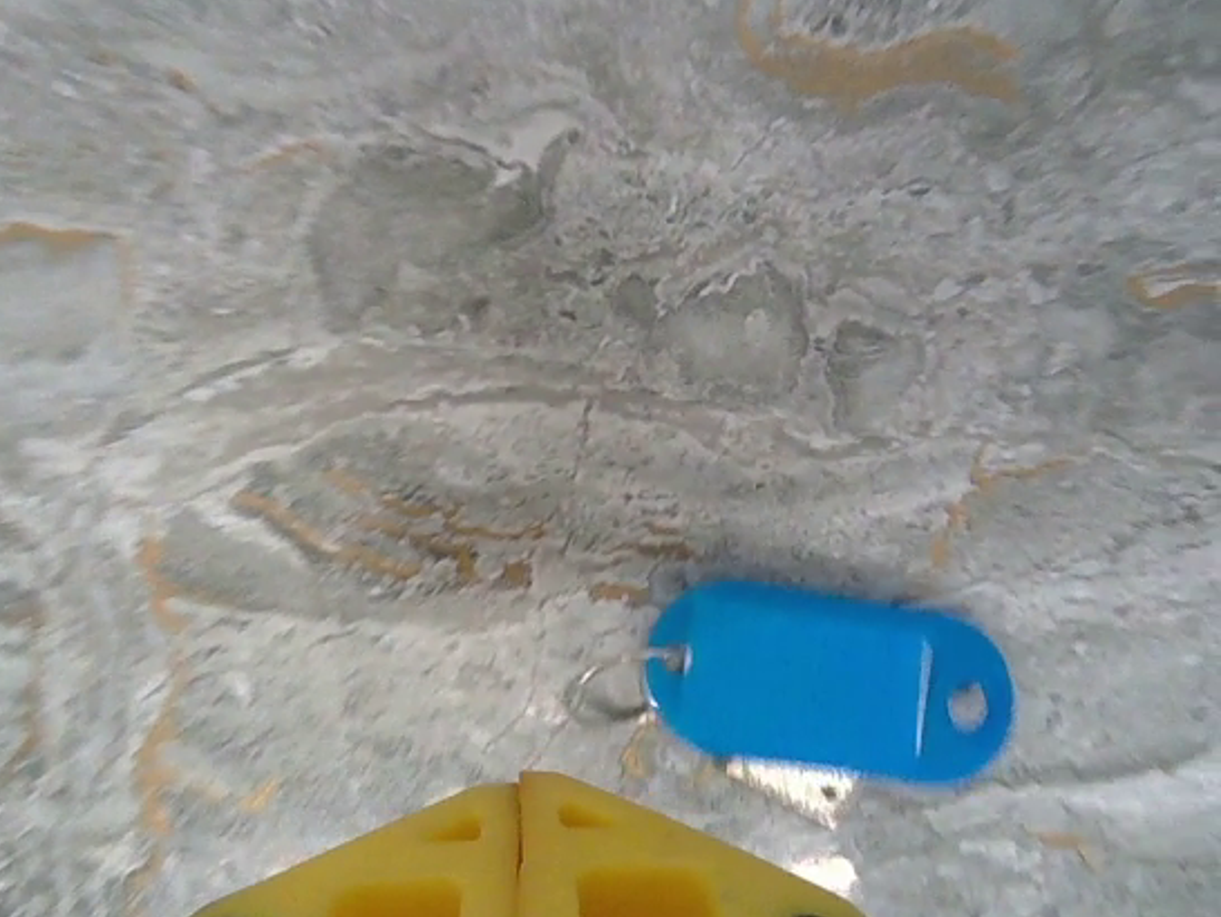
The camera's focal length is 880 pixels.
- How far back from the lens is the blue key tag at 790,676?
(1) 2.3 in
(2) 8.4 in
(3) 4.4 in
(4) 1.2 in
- (3)
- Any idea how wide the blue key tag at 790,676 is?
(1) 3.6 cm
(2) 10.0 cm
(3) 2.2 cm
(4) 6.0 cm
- (3)
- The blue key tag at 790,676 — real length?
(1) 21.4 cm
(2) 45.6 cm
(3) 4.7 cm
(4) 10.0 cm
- (3)
